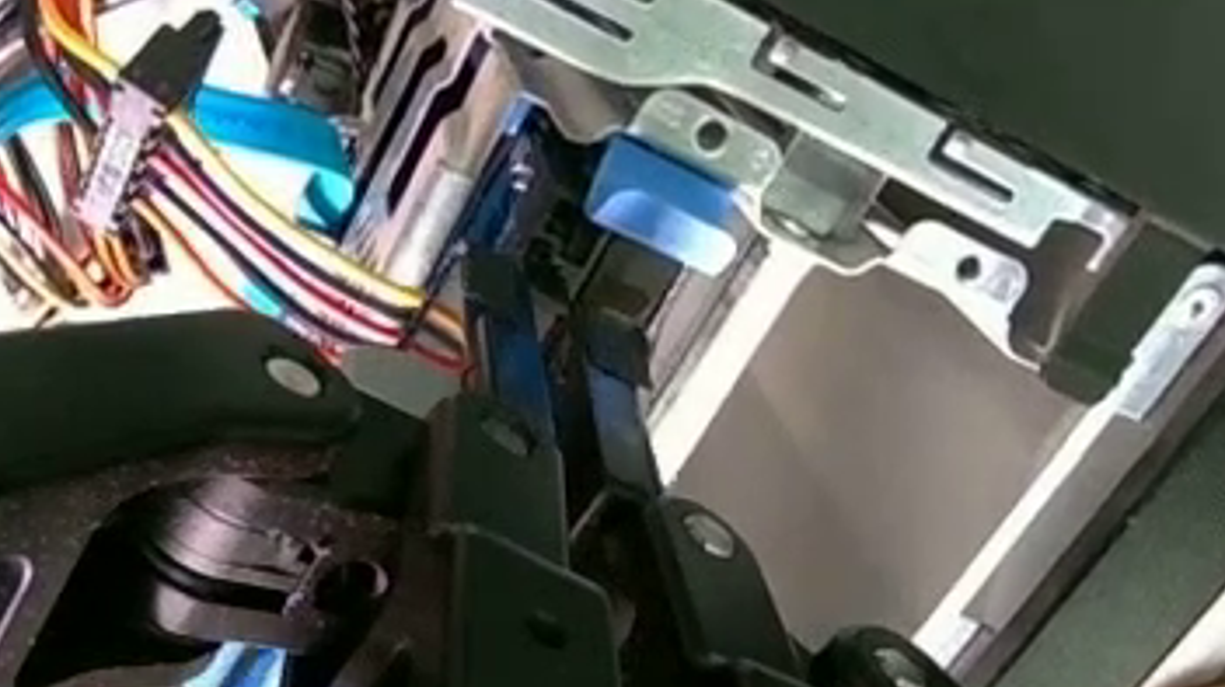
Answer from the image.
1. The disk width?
approx. 10 millimeters
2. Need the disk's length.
approx. 18 millimeters
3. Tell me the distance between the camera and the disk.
approx. 152 millimeters
